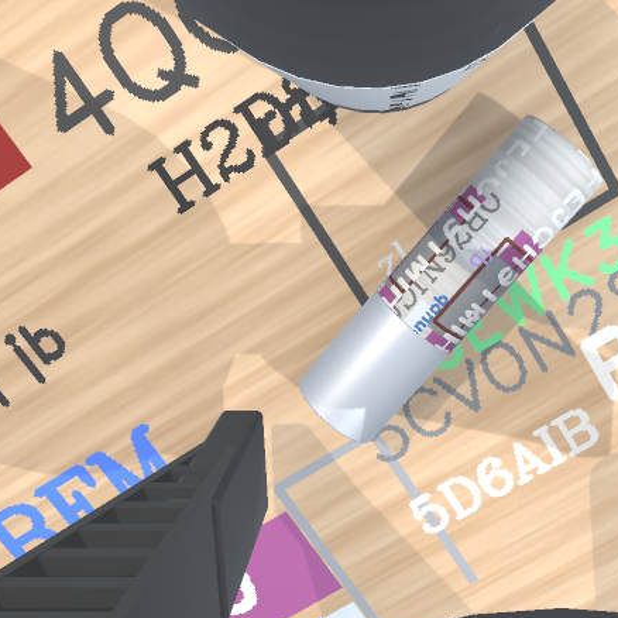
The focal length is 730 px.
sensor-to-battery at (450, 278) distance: 0.13 meters
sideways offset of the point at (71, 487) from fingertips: Left: 0.08 meters
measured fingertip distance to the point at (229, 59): 0.09 meters
